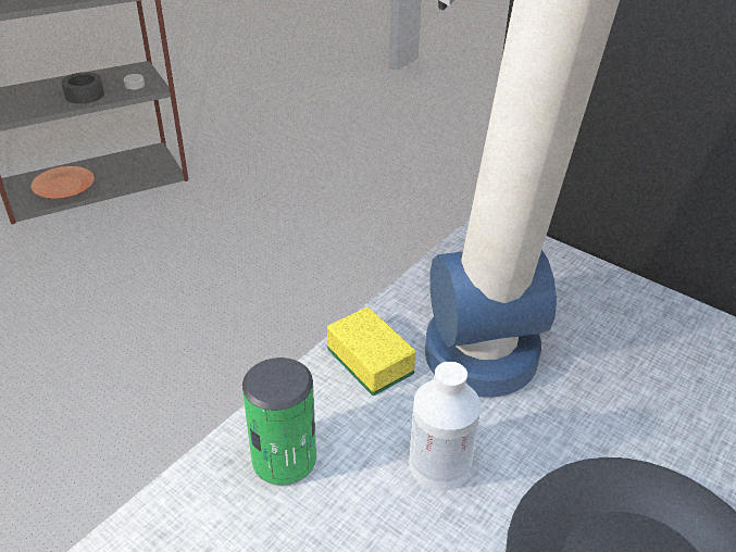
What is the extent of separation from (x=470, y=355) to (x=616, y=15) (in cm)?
44.3

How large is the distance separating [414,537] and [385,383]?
18.8 cm

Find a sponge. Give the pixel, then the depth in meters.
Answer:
(371,350), 0.866 meters

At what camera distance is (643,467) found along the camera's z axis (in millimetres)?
768

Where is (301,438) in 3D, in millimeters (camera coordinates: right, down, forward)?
(-63, 156, 735)

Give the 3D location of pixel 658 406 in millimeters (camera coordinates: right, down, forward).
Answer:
(329, 149, 857)

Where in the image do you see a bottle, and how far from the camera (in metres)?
(444,429), 0.709 metres

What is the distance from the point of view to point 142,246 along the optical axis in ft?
7.493

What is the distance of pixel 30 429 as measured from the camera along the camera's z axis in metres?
1.753

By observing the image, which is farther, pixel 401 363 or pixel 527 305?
pixel 401 363

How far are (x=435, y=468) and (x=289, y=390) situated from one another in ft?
0.546

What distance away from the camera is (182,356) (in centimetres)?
193.5

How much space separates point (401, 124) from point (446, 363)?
2.273 metres

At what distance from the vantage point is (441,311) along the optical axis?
2.794 ft

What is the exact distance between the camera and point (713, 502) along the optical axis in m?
0.738

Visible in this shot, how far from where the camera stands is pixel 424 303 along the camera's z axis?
3.241 ft

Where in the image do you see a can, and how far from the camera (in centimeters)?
(281,419), 70.5 centimeters

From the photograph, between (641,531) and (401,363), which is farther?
(401,363)

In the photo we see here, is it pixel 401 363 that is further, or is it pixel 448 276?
pixel 401 363

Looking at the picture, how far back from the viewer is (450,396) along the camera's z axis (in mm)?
706
